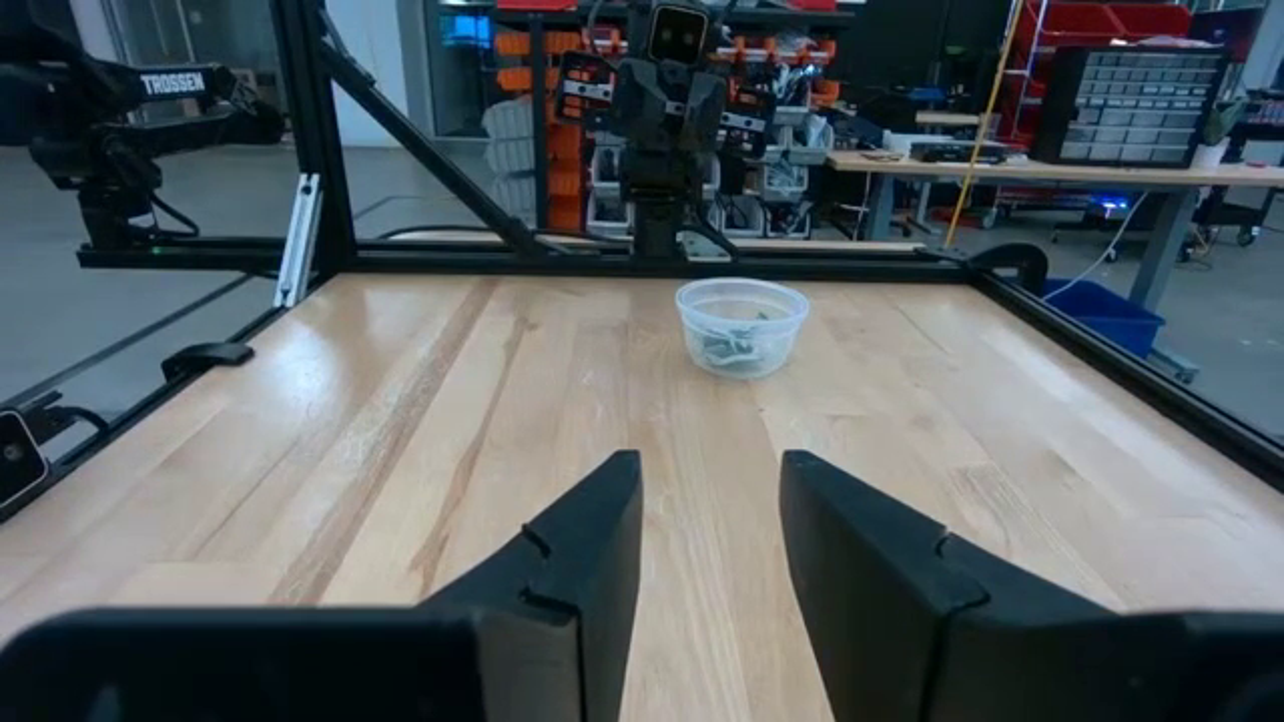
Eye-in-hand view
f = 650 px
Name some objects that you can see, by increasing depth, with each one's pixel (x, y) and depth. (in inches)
wooden workbench: [382, 438]; 16.3 in
clear plastic bowl: [733, 327]; 19.1 in
orange storage bin: [747, 49]; 81.7 in
wooden workbench: [845, 161]; 84.5 in
orange storage bin: [825, 93]; 84.6 in
black drawer organizer: [1104, 105]; 86.3 in
potted plant: [1214, 141]; 87.8 in
orange storage bin: [506, 43]; 94.5 in
orange storage bin: [564, 179]; 97.5 in
orange storage bin: [562, 213]; 99.8 in
blue plastic bin: [1094, 305]; 100.1 in

